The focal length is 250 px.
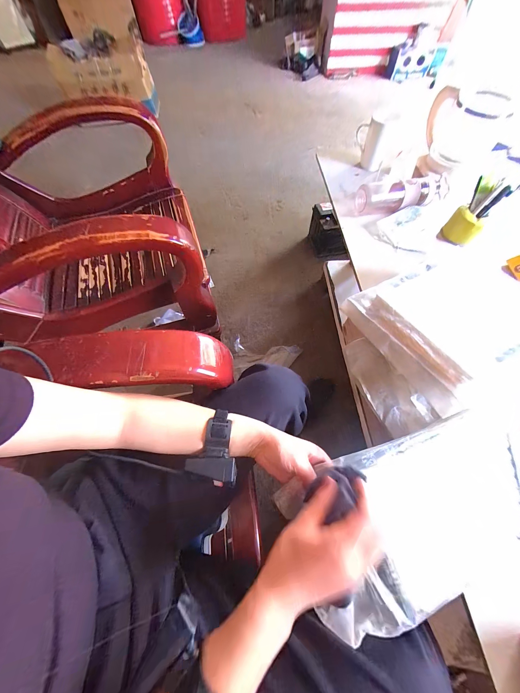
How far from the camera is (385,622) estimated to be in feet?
0.93

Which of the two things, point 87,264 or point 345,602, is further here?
point 87,264

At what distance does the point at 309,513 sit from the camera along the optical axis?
0.28m

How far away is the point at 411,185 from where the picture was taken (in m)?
0.68

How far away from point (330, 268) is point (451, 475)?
0.93 metres

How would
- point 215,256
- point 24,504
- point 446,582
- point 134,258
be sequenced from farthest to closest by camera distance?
point 215,256, point 134,258, point 446,582, point 24,504

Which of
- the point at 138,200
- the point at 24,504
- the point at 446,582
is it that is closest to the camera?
the point at 24,504

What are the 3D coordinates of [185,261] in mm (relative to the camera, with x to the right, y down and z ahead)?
(-184, -210, 605)

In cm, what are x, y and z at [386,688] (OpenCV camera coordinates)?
(13.7, 37.1, 26.6)

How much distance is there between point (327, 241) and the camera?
118.6 centimetres

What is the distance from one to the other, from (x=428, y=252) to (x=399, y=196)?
18.5 centimetres

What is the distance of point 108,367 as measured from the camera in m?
0.36

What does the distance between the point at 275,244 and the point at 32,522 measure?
149.2cm

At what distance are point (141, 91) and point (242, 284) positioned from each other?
1.97 metres

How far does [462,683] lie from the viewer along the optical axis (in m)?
0.61

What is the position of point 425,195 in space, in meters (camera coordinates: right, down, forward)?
(0.470, -0.428, 0.695)

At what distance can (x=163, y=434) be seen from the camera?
0.36 m

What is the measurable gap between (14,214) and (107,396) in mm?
1002

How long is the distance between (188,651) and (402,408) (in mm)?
428

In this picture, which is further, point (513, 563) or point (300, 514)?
point (513, 563)

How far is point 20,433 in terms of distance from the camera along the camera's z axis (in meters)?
0.24

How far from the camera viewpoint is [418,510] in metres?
0.34

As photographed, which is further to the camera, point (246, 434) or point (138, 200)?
point (138, 200)
